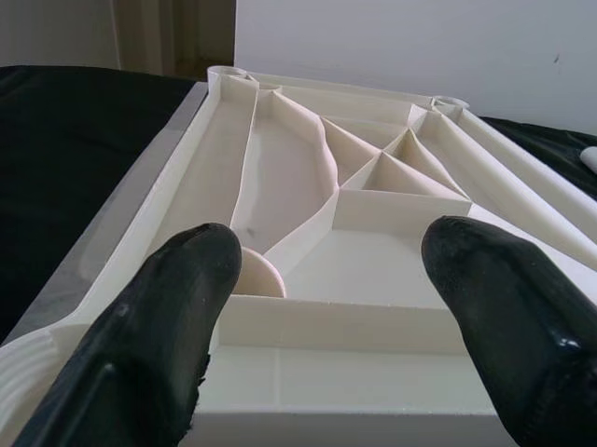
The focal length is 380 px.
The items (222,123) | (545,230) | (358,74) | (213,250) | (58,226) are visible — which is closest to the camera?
(213,250)

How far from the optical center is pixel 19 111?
0.351m

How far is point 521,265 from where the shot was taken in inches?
2.69

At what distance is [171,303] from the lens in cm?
6.4

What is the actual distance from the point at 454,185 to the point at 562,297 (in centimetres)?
25.5

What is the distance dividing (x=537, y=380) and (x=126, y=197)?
0.815ft

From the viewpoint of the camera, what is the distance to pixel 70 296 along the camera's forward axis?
0.571ft

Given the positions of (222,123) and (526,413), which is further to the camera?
(222,123)

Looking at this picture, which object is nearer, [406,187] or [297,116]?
[406,187]

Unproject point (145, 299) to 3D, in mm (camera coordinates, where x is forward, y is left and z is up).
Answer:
(62, 26, -12)

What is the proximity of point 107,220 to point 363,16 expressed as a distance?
0.508 m

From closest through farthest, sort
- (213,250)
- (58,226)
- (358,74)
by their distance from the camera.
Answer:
(213,250)
(58,226)
(358,74)

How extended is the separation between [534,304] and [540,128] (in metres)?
0.681

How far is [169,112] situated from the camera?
1.353 feet

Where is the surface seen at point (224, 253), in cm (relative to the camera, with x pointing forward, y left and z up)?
(9.4, 1.9, -0.7)

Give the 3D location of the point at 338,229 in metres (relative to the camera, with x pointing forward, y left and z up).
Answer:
(0.256, -0.024, -0.004)

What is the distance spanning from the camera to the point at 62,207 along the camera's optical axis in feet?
0.765

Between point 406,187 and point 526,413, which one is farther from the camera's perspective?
point 406,187

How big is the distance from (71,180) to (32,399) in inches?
7.67

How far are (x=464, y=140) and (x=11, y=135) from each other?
43.2 centimetres

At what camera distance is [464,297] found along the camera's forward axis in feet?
0.272

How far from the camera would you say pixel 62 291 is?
0.176m

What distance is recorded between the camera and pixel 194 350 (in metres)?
0.070
